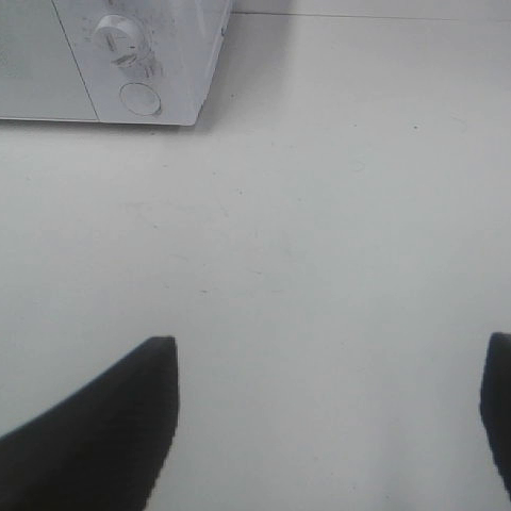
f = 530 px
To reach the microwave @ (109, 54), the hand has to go left.
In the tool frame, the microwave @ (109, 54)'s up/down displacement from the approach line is 53 mm up.
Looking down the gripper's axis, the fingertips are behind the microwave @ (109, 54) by 361 mm.
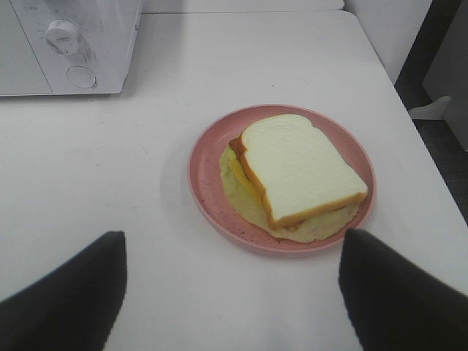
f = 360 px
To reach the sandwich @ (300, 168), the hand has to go right.
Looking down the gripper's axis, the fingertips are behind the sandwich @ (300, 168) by 254 mm.
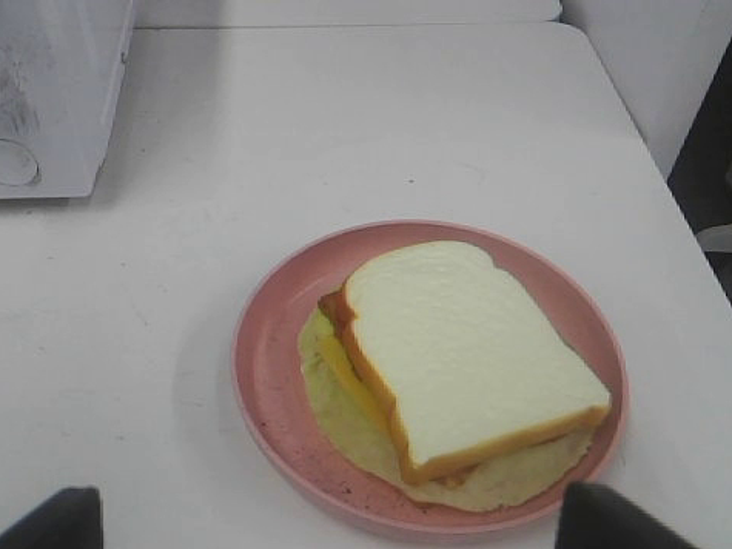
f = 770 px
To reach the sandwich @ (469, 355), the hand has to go right.
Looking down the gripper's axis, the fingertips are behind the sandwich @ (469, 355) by 254 mm.
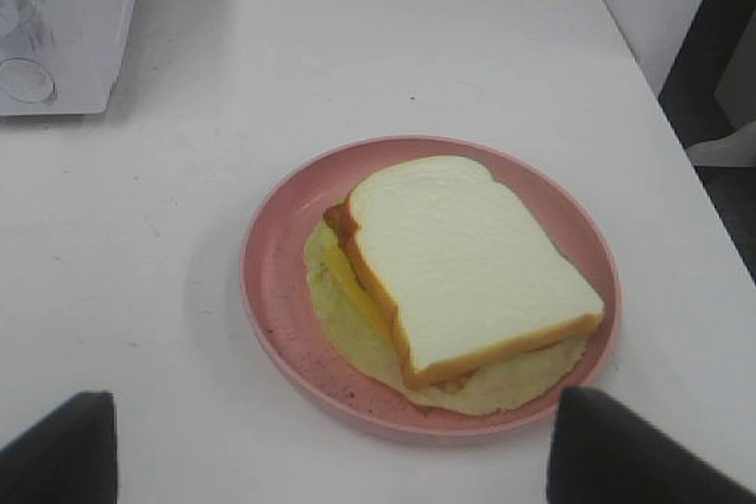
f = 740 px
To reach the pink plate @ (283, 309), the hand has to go left.
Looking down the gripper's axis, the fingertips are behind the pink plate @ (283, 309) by 280 mm.
